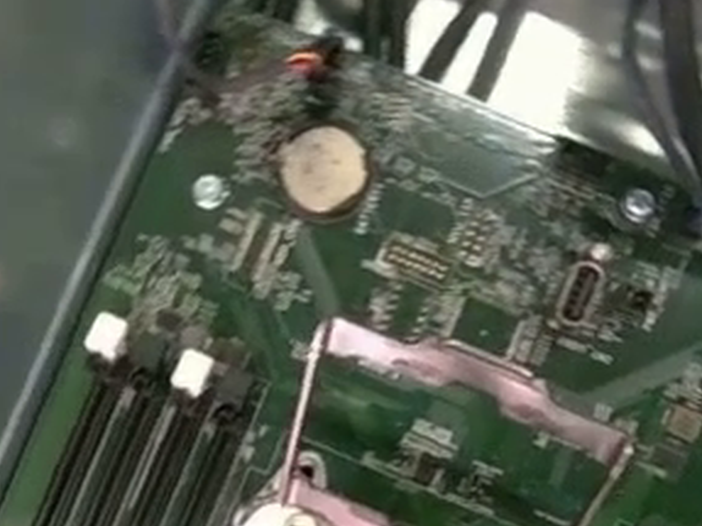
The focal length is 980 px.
Guess how far the cpu cover @ (448,373) is from the lens. Use centimetres. Answer: 22.5 centimeters
I need to know: is the surface at (527,148) over 13 centimeters from the camera? Answer yes or no. Answer: yes
Tell me the distance between the camera and the surface at (64,111). Use centimetres. Answer: 19.7 centimeters
